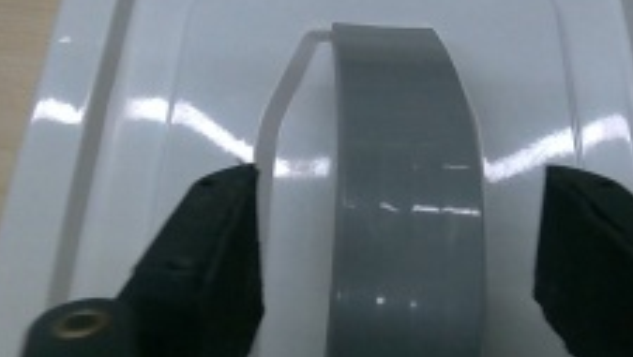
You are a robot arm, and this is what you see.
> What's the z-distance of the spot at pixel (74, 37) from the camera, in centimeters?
~17.1 centimeters
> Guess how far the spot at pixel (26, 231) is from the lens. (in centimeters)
~15.3 centimeters
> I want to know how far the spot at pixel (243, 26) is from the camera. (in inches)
~6.7 inches
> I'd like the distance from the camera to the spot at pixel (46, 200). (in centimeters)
~15.5 centimeters
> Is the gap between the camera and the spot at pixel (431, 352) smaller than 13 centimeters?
Yes
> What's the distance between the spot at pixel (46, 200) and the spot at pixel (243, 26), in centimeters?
~6.9 centimeters
